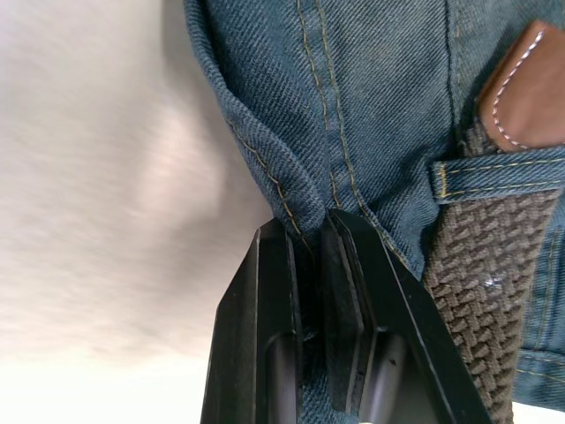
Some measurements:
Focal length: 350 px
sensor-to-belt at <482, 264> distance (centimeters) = 11
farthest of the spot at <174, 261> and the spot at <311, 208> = spot at <174, 261>
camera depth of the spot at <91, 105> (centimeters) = 9
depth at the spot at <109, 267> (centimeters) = 10
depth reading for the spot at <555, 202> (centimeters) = 11
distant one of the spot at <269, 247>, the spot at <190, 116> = spot at <190, 116>
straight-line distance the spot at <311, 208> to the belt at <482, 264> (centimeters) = 6
